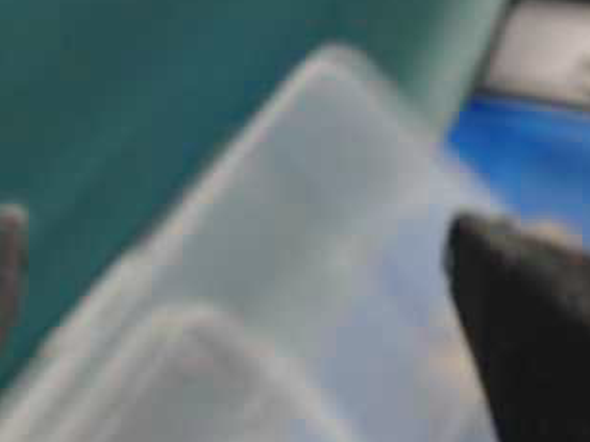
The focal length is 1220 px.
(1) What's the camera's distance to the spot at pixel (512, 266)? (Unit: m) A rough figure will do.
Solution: 0.14 m
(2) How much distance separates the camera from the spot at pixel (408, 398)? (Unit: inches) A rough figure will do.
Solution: 21 in
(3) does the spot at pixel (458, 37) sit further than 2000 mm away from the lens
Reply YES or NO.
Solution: NO
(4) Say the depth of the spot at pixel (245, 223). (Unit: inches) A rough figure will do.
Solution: 19 in
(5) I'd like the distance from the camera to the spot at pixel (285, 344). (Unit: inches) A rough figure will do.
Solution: 20 in
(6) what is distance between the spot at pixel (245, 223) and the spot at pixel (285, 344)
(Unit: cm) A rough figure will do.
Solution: 6 cm
